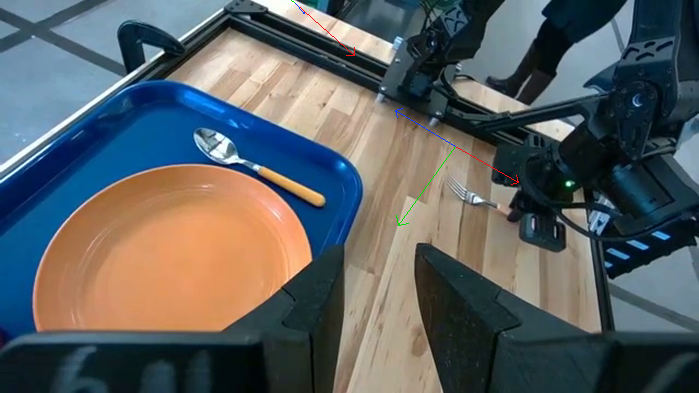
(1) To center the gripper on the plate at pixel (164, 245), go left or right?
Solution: left
